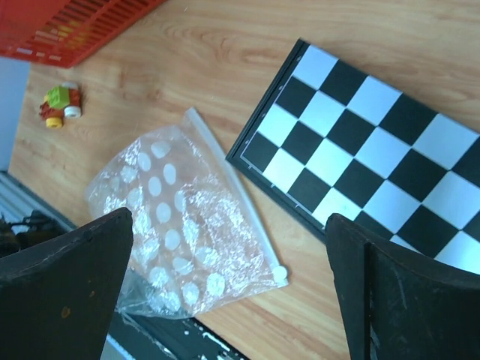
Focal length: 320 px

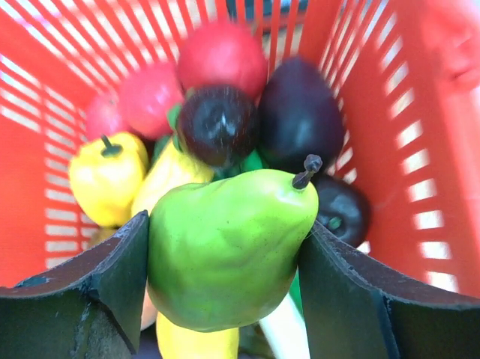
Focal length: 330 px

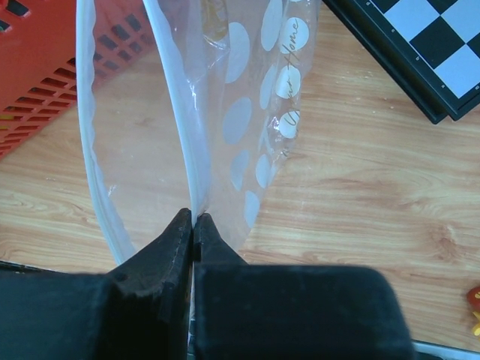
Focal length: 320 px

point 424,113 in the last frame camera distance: 36.1 cm
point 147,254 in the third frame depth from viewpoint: 9.2 cm
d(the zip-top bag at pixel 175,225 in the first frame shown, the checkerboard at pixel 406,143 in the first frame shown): 30.9 cm
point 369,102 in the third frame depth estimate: 36.3 cm
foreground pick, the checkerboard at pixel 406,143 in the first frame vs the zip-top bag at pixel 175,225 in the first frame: The checkerboard
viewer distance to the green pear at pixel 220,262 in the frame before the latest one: 11.1 cm
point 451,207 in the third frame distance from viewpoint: 36.9 cm
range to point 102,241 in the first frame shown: 11.6 cm
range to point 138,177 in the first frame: 48.5 cm
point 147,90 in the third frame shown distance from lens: 36.9 cm
